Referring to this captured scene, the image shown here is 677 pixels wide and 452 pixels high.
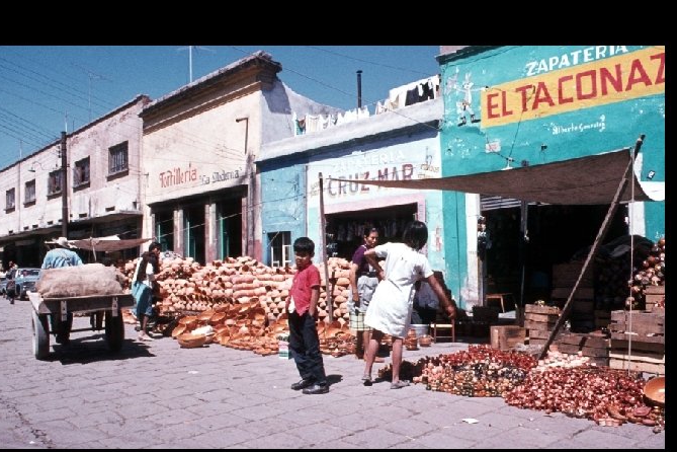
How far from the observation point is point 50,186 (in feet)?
90.4

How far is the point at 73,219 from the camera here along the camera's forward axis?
24841 millimetres

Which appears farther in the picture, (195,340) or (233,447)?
(195,340)

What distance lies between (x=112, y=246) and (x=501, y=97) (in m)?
13.7

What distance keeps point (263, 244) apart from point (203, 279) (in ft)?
12.5

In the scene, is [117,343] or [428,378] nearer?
[428,378]

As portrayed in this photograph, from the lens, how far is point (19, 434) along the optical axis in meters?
3.94

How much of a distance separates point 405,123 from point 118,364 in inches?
320

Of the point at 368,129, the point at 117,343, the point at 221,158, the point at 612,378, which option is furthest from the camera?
the point at 221,158

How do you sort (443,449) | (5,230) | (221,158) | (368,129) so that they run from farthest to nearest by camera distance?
(5,230), (221,158), (368,129), (443,449)

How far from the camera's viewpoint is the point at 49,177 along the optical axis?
27669mm

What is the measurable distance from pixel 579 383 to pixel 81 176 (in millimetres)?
25074

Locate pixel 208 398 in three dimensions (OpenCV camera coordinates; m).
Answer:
(-1.25, 1.66, 4.96)

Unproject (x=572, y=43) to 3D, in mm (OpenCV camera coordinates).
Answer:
(1621, -1268, 3702)

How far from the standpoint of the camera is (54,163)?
27.4m

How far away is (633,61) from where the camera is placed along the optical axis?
28.7 ft

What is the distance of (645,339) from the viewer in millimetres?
5400

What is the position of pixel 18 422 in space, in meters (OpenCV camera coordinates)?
(-2.68, 1.64, 4.26)

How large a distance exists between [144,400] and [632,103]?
8.61 metres

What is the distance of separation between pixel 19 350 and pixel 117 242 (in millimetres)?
9440

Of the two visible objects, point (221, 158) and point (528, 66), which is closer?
point (528, 66)

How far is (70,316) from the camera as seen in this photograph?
742cm

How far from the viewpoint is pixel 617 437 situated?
12.5 ft
